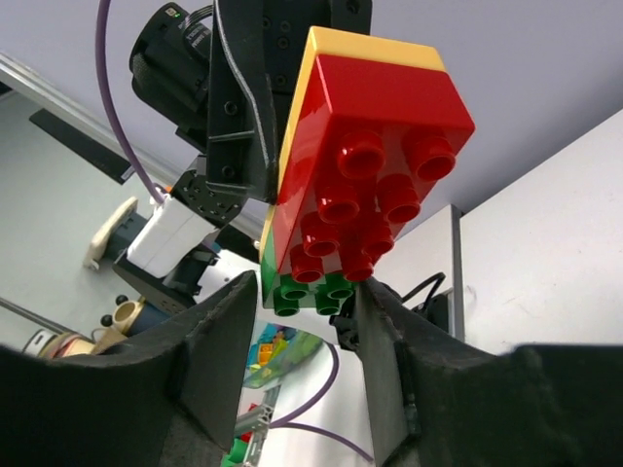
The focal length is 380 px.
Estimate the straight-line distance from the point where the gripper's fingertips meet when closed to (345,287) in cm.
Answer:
2.5

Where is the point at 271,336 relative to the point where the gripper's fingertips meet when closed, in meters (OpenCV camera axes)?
(-0.116, 0.247, 0.818)

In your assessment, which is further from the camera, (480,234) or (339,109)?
(480,234)

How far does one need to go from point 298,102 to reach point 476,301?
1.540 ft

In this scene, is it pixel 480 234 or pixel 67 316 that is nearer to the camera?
pixel 480 234

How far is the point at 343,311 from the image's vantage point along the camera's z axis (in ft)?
1.477

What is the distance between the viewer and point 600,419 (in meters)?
0.030

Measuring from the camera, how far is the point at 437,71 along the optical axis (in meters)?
0.085

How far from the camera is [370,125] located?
0.246 feet

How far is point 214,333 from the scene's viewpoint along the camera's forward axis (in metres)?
0.095

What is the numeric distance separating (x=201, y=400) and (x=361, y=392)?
565mm

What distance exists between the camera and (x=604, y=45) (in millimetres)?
460

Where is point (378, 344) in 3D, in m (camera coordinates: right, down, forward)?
(0.015, 0.028, 0.094)

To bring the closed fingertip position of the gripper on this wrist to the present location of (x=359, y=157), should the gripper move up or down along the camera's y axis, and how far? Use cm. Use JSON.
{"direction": "up", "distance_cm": 3.4}

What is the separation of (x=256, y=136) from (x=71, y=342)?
7.333 feet

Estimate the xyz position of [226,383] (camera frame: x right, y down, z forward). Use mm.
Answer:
(-26, 43, 107)

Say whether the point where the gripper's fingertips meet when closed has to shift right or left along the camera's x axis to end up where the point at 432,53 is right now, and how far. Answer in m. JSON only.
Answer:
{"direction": "right", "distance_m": 0.032}

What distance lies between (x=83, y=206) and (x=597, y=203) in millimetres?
2746

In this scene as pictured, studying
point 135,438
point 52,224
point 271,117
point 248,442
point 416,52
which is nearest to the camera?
point 135,438

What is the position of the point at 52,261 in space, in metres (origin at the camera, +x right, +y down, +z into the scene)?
(-1.623, 0.181, 2.298)

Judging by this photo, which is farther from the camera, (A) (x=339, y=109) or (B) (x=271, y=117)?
(B) (x=271, y=117)

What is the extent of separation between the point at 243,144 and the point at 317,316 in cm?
31.0

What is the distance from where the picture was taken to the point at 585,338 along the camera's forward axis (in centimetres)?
34.8

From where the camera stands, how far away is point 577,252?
16.05 inches

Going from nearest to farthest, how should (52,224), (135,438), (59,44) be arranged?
(135,438), (59,44), (52,224)

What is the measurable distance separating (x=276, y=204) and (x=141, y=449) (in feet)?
0.249

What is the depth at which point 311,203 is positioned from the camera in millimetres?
96
